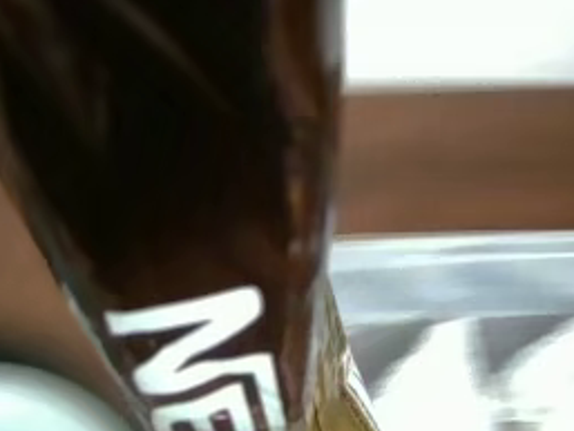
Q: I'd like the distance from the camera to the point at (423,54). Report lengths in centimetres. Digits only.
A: 42.9
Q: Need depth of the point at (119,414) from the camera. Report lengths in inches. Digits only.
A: 14.1
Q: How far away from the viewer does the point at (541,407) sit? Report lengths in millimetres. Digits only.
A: 386
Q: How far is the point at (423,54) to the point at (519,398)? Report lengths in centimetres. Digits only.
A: 20.0
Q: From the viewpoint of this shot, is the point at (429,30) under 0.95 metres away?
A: yep
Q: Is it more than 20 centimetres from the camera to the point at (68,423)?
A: yep
